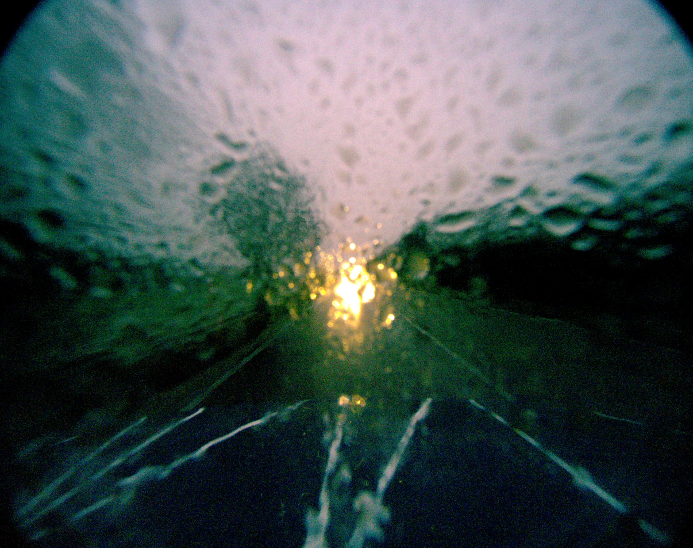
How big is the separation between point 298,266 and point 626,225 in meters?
34.4

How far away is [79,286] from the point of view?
18.2 ft

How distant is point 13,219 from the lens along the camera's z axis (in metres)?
4.08

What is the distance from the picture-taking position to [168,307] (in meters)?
31.5

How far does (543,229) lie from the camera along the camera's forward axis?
56.8 feet

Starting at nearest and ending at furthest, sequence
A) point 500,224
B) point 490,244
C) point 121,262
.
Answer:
point 121,262
point 500,224
point 490,244

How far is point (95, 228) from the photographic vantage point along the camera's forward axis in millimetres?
5319

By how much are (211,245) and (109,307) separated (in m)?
32.5

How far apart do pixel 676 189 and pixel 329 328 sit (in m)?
14.7

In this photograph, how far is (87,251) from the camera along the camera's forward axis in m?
5.00

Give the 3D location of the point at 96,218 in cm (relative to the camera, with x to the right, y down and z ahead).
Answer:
(-564, -131, 546)

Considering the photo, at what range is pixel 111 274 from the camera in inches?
227

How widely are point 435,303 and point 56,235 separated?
13300 mm

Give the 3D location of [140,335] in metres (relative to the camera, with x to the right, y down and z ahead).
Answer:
(-13.57, 3.85, 15.89)

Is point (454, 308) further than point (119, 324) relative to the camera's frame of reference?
No

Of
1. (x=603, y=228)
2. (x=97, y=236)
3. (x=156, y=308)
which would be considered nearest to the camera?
(x=97, y=236)

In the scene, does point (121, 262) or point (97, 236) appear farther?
point (121, 262)

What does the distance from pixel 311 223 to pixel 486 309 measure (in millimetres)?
29726

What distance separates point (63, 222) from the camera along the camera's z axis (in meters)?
4.99

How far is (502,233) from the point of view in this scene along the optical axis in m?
18.5

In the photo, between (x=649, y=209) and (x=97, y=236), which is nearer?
(x=97, y=236)

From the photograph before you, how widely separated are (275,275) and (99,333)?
482 inches

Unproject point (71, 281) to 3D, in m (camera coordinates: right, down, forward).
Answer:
(-6.03, 0.11, 5.30)
